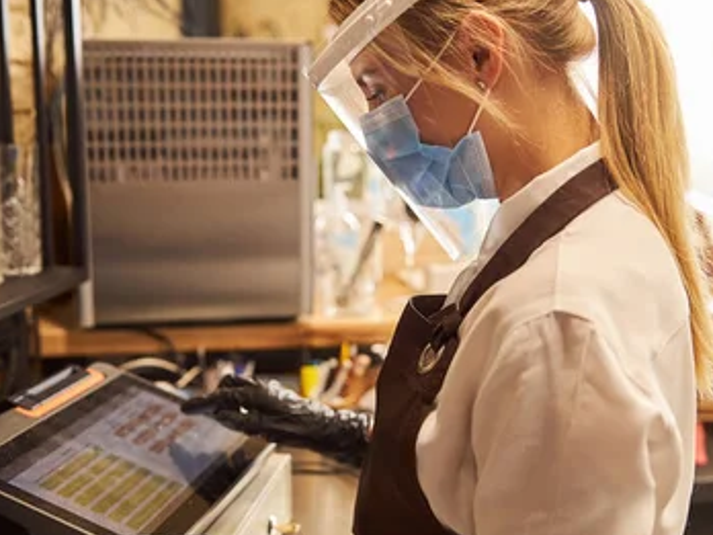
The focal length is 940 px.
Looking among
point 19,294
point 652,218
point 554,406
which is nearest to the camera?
point 554,406

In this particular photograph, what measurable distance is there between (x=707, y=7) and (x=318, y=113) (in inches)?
125

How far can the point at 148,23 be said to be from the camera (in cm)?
279

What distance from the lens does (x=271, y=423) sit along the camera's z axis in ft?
4.15

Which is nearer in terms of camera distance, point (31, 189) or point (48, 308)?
point (31, 189)

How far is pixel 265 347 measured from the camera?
1.68m

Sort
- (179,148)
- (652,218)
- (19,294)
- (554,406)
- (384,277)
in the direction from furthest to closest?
(384,277)
(179,148)
(19,294)
(652,218)
(554,406)

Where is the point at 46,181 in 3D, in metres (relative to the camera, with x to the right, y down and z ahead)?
(-0.48, -0.13, 1.44)

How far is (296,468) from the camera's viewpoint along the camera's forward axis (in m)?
1.45

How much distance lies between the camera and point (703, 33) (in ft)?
18.4

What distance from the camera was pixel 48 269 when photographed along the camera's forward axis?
4.64 ft

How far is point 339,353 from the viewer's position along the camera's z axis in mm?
1756

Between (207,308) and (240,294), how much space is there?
62 millimetres

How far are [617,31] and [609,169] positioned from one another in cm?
13

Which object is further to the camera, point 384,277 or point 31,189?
point 384,277

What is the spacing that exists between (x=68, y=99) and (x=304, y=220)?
0.44 meters

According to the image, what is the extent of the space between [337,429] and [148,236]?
53 centimetres

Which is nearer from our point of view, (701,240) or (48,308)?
(701,240)

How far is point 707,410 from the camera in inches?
73.3

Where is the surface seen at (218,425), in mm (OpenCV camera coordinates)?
(-186, 212, 1255)

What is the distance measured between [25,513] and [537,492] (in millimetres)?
497

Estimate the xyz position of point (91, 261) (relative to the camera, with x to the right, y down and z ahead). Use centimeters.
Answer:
(-43, -1, 153)

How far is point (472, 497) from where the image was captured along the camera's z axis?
80 cm
